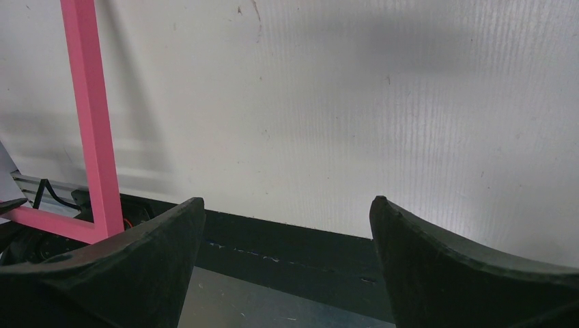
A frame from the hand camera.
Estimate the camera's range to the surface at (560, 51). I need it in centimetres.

18.6

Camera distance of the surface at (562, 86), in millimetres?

193

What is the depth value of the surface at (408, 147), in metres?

0.254

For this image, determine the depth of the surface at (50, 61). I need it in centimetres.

39.2

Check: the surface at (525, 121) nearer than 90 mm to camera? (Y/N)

N

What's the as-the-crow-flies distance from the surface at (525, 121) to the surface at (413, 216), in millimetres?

168

